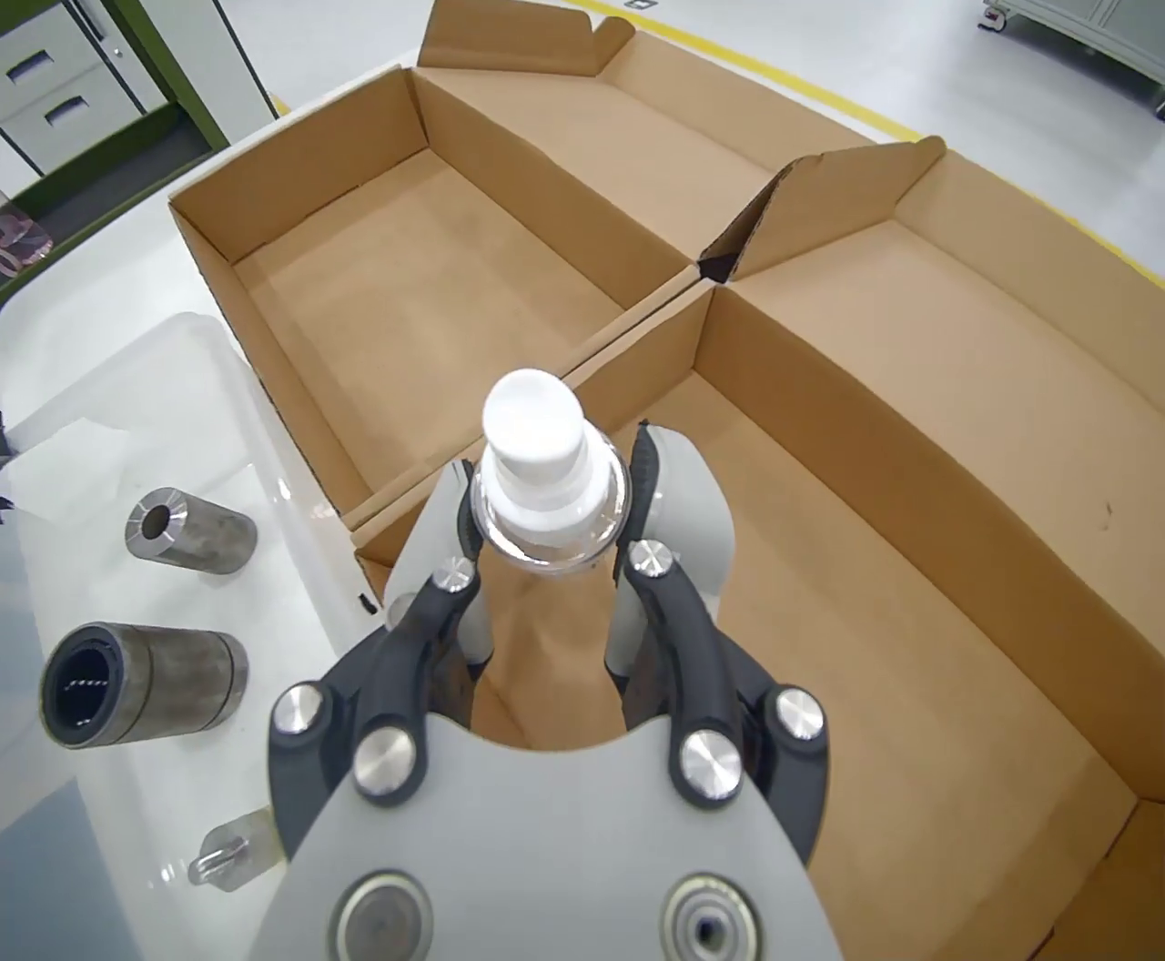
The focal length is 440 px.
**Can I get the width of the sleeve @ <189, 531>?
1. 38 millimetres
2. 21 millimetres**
1. 38 millimetres

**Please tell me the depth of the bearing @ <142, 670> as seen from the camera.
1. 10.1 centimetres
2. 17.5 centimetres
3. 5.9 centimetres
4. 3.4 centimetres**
2. 17.5 centimetres

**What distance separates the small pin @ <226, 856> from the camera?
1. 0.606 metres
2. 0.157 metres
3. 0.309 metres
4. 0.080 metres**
2. 0.157 metres

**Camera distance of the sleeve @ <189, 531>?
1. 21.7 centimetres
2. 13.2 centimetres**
1. 21.7 centimetres

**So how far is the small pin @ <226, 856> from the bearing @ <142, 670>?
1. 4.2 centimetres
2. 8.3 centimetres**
2. 8.3 centimetres

